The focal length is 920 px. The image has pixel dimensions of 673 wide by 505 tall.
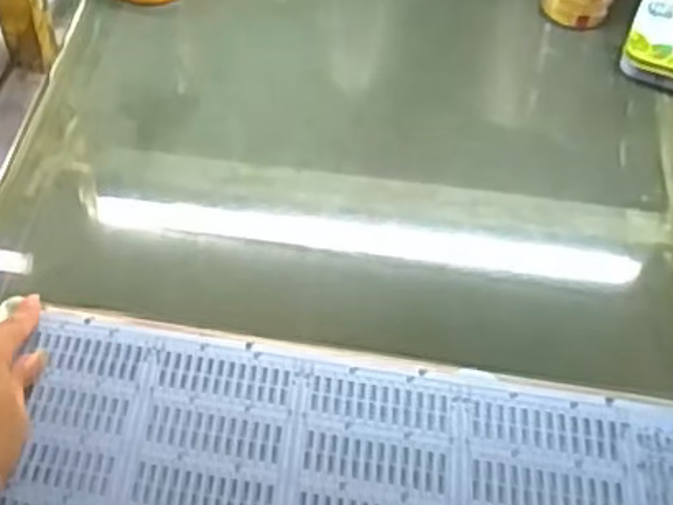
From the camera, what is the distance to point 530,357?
58.6 cm

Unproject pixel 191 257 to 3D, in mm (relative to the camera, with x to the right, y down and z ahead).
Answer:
(-95, 3, 594)

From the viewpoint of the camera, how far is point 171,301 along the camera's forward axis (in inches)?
23.37

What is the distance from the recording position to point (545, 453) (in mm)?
535

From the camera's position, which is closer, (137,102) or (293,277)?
(293,277)

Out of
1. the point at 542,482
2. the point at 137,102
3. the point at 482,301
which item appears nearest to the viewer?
the point at 542,482

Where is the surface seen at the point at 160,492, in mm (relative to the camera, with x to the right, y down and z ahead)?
(-96, 128, 502)

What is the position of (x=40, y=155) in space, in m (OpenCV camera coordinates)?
(-0.211, -0.068, 0.628)

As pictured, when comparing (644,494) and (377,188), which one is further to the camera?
(377,188)

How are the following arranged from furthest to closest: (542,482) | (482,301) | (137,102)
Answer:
(137,102)
(482,301)
(542,482)

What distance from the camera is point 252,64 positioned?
712mm

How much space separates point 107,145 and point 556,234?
1.014ft

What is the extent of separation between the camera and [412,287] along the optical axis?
0.59 metres

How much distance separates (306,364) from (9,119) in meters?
0.28

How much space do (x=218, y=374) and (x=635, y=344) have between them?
243 mm

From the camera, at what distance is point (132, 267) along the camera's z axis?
0.59 metres

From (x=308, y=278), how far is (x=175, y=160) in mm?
127

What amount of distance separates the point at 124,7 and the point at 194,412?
1.208 feet

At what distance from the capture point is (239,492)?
50.6cm

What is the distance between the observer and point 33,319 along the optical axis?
52.4 centimetres

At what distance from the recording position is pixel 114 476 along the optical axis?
1.646 ft

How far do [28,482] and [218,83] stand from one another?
0.33m
